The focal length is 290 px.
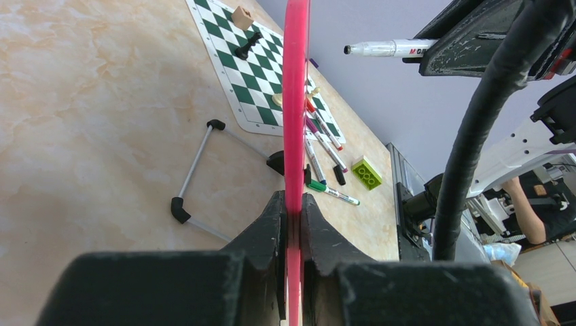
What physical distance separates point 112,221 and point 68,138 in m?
0.079

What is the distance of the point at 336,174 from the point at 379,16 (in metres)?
0.503

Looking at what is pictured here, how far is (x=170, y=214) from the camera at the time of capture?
0.269m

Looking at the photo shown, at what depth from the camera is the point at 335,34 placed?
2.743 feet

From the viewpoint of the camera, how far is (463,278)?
0.110 feet

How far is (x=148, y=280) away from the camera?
0.033 meters

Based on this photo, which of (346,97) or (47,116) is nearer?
(47,116)

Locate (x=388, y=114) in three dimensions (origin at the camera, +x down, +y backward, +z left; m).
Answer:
(-0.154, -0.924, -0.300)

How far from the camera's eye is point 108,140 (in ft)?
0.866

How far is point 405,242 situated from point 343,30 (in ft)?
1.933

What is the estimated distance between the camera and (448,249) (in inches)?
3.83

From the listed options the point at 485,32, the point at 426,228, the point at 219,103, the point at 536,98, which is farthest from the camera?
the point at 536,98

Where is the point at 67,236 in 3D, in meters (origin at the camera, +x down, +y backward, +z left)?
(0.051, -0.204, 0.158)

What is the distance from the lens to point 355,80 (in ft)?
2.924

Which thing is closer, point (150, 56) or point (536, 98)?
point (150, 56)

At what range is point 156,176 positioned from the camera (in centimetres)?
28.0

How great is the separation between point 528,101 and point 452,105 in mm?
183

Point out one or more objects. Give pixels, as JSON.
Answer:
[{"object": "wire stand", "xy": [194, 167]}]
